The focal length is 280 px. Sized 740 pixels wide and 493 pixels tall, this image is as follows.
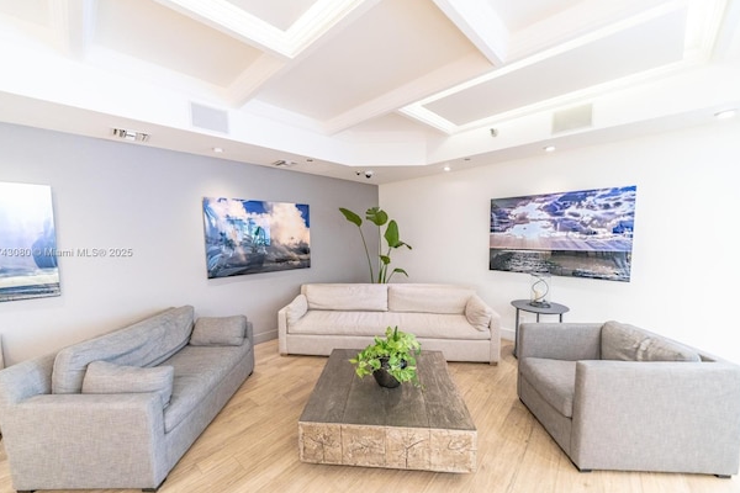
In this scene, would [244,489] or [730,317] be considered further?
[730,317]

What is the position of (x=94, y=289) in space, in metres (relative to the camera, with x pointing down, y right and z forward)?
(0.41, -2.65, 2.63)

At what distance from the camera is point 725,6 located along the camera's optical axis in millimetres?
1696

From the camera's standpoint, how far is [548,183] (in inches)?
137

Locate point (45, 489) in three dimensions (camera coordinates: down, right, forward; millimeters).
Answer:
(1427, -1902, 1571)

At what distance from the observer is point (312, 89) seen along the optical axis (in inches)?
103

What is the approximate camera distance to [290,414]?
226 centimetres

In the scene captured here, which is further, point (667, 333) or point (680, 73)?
point (667, 333)

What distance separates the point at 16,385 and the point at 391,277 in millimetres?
4486

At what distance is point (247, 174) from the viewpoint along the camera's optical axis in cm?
365

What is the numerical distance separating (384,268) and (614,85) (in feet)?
12.3

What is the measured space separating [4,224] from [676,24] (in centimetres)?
507

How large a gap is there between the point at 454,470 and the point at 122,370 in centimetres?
212

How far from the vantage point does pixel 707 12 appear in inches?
73.4

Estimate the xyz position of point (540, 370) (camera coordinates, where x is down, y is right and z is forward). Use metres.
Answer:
(0.97, 1.34, 2.14)

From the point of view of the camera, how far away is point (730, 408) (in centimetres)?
157

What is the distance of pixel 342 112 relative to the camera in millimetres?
3125

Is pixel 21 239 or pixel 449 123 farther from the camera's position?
pixel 449 123

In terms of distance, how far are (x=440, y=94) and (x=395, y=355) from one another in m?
2.43

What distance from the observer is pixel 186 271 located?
321cm

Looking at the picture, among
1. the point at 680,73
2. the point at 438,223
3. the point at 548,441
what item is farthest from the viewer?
the point at 438,223

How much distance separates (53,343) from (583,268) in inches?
213

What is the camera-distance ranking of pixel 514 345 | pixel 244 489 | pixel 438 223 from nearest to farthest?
pixel 244 489 < pixel 514 345 < pixel 438 223
